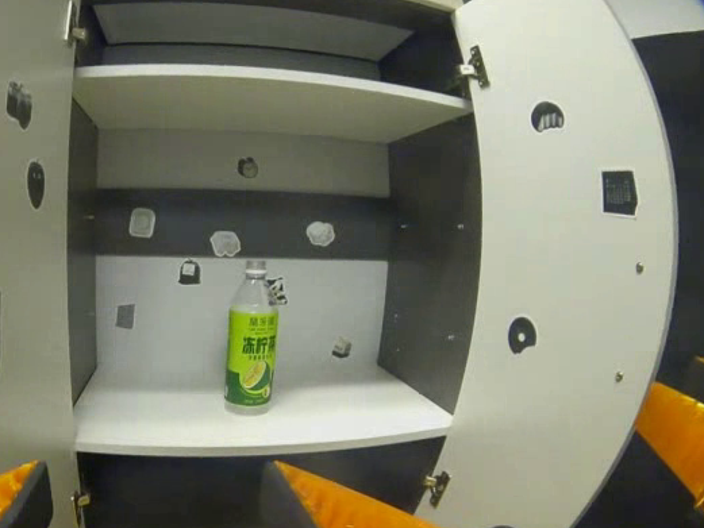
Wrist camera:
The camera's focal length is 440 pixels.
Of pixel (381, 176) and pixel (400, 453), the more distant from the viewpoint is pixel (381, 176).
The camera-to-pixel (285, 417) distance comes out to 503 mm.
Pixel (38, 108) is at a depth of 242 mm.
